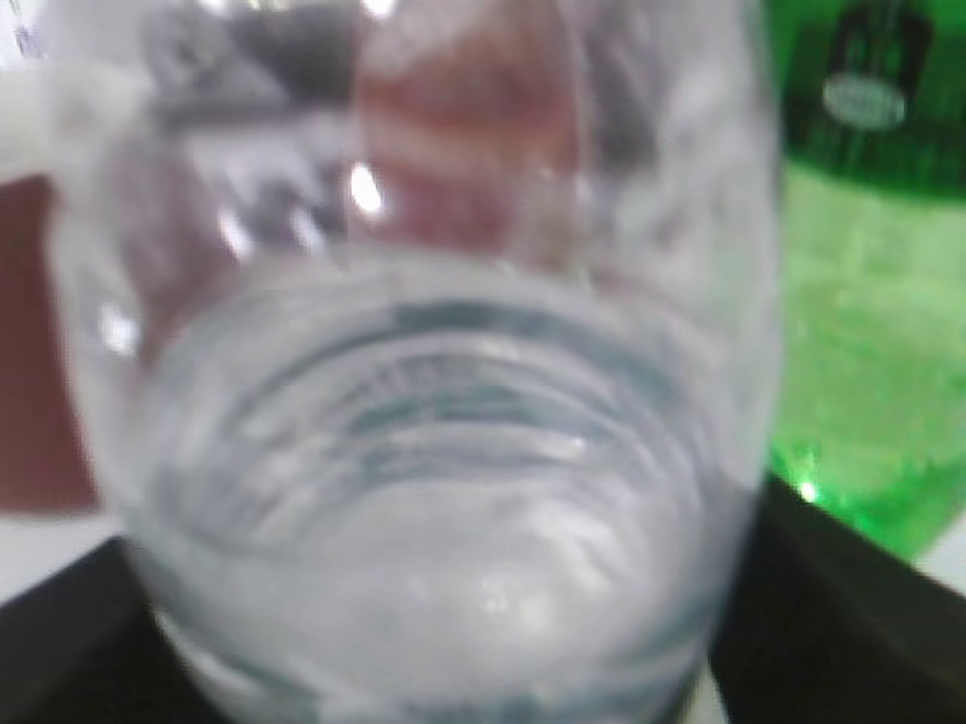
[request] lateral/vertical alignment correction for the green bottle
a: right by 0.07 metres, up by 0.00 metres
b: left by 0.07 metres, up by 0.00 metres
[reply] a: right by 0.07 metres, up by 0.00 metres
